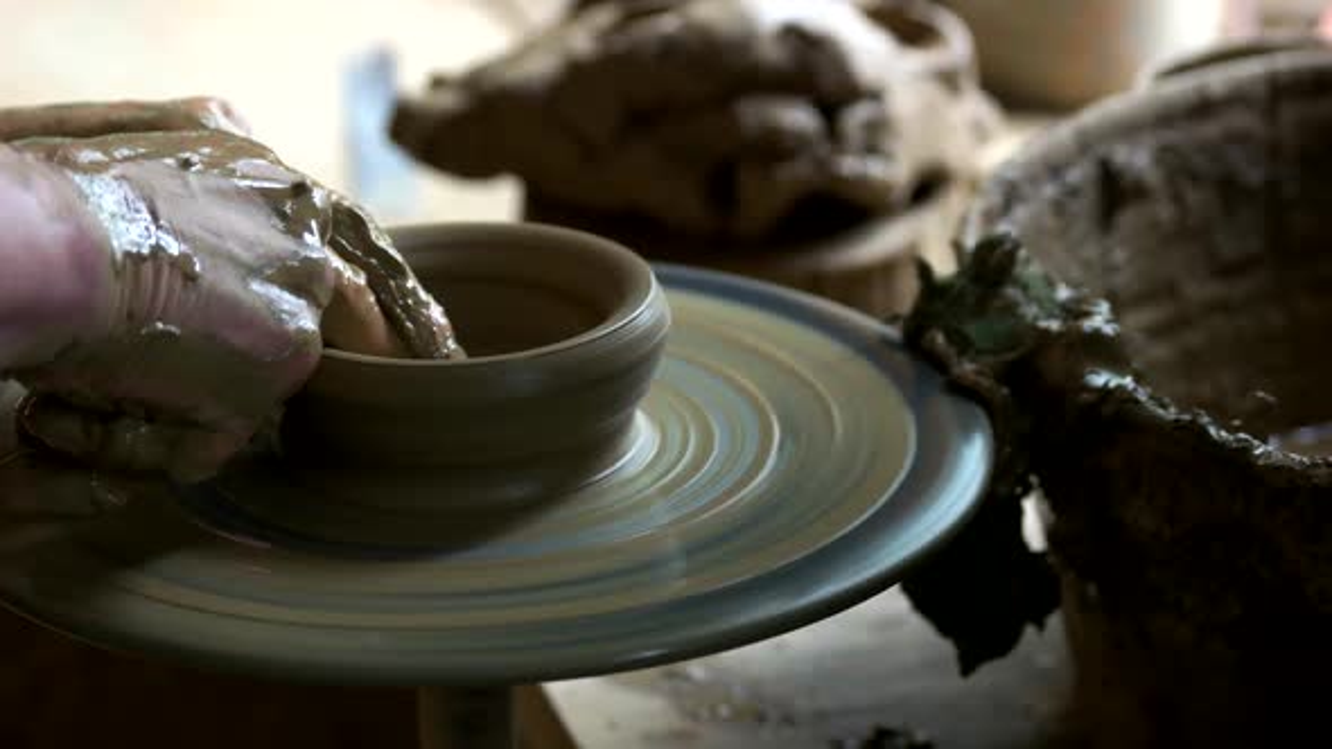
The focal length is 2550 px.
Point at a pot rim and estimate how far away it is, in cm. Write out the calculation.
Position in the image: (529, 235)
Opposite edges: (326, 348), (651, 271)
Span in pixels = sqrt((651 - 326)^2 + (348 - 271)^2) = 334 px
True span ≈ 11.5 cm
Depth = focal length * true span / span in pixels = 2550 * 11.5 / 334 = 87.8 cm
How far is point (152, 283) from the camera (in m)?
0.744
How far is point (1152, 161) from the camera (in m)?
1.168
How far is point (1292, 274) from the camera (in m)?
1.256
